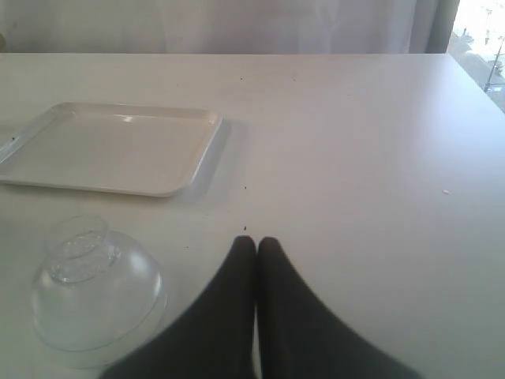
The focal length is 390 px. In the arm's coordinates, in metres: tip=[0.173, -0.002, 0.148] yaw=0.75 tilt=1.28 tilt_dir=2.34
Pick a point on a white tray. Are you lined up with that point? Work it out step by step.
White tray: pixel (106, 148)
Spot straight below the gripper: below the image
Offset right in the image ~ -0.179 m
Offset up in the image ~ 0.307 m
Image right, in the arm's axes = (cos(yaw), sin(yaw)) = (cos(0.75), sin(0.75)) = (0.732, 0.682)
Image up, in the arm's axes = (-sin(yaw), cos(yaw)) = (-0.682, 0.732)
Move = offset right * image right + offset up * image up = -0.179 * (0.732, 0.682) + 0.307 * (-0.682, 0.732) = (-0.340, 0.103) m
Target = tip + move = (0.173, -0.002) + (-0.340, 0.103) = (-0.167, 0.101) m
Length of the move = sqrt((-0.340)**2 + 0.103**2) = 0.355 m
Lined up (within 0.02 m)? 0.355 >= 0.02, so no
